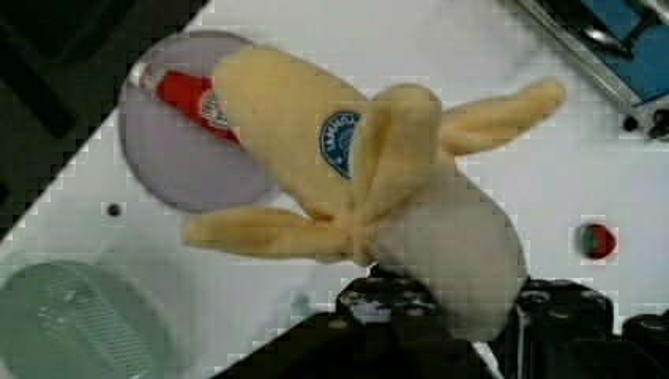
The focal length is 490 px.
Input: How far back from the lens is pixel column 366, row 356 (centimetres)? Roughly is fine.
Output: Its depth is about 11 centimetres.
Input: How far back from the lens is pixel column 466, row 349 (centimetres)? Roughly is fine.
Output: Its depth is about 9 centimetres.
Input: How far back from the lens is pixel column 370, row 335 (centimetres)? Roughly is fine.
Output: Its depth is about 11 centimetres.
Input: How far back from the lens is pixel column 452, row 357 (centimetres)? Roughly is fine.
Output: Its depth is about 9 centimetres.
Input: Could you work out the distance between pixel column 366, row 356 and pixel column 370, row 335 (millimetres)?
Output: Approximately 4 millimetres.
